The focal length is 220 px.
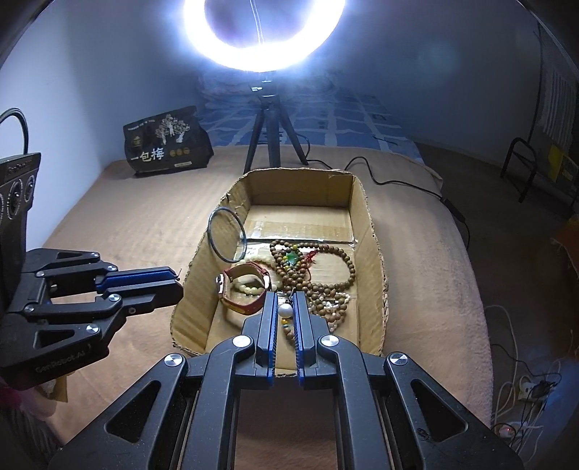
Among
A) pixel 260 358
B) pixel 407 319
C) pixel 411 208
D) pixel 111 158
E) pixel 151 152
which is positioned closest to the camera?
pixel 260 358

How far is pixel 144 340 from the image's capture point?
207 mm

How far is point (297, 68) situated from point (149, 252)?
3.275ft

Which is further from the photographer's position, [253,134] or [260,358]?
[253,134]

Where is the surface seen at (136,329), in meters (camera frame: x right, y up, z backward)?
(-0.184, -0.112, -0.216)

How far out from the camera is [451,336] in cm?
18.3

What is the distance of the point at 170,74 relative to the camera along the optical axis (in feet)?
2.392

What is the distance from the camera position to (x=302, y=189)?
32.8cm

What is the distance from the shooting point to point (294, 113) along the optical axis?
799mm

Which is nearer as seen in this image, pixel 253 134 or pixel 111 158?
pixel 253 134

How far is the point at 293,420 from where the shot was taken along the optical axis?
0.151 meters

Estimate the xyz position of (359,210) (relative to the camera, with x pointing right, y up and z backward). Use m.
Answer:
(0.094, 0.037, -0.269)

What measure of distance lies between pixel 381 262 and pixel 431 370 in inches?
5.24

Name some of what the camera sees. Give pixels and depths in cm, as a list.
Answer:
- tripod (269, 130): 33.4 cm

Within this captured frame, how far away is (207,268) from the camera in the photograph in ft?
0.742

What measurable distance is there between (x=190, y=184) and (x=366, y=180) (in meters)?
0.357

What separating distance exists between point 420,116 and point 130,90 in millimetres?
1724

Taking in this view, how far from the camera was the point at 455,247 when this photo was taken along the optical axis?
10.66 inches
